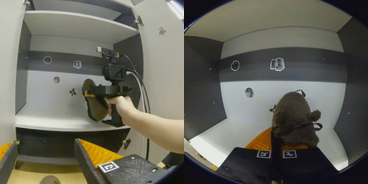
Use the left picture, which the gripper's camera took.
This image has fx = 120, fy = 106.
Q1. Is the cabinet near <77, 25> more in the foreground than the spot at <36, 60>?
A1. yes

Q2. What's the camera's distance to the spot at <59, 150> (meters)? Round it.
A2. 0.44 meters

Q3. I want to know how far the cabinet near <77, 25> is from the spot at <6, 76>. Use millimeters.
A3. 370 millimeters

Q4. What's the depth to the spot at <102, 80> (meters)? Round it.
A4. 0.66 meters

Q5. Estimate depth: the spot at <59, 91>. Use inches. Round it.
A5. 23 inches

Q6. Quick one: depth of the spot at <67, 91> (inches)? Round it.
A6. 24 inches

